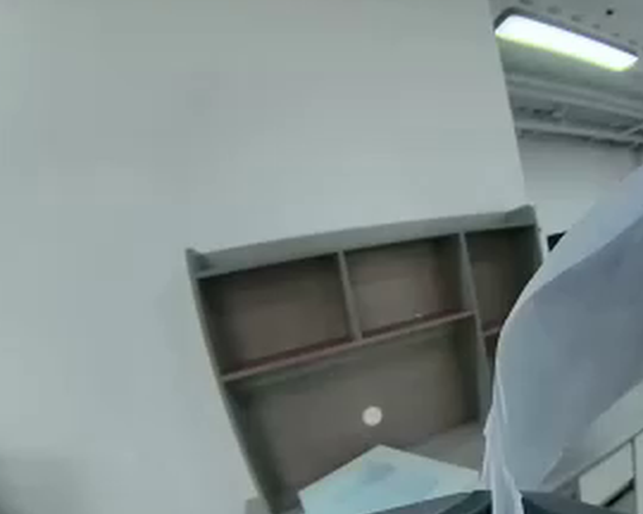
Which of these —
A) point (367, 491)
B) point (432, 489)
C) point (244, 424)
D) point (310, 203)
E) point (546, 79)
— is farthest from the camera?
point (546, 79)

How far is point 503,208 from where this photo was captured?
1044mm

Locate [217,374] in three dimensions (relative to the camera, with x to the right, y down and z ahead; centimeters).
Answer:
(-22.6, 23.6, 77.7)

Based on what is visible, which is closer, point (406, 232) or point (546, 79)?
point (406, 232)

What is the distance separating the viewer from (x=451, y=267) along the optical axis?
94.4cm

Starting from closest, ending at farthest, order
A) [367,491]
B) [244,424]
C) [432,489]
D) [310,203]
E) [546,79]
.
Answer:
[432,489] < [367,491] < [244,424] < [310,203] < [546,79]

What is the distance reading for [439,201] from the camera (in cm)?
102.3

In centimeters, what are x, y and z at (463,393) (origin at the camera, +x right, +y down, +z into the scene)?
(39.7, 40.7, 95.8)

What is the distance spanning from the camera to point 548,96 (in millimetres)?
3058

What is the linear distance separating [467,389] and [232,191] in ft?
2.74

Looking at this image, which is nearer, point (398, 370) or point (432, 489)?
point (432, 489)

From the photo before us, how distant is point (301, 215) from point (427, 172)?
37.8 cm

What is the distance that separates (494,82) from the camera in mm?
1099

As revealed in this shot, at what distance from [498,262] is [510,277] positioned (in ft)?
0.21

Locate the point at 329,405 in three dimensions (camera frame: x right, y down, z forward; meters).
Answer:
(0.004, 0.382, 0.917)

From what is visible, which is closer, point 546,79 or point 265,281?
point 265,281

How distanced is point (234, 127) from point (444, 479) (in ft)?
3.21

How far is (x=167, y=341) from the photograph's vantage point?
91.0cm

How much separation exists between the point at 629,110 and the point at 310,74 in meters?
4.23

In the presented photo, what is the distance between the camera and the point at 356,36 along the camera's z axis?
1.05m

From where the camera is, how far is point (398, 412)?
3.057 ft

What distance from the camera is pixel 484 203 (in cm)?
103.8

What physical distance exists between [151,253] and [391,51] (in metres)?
0.86
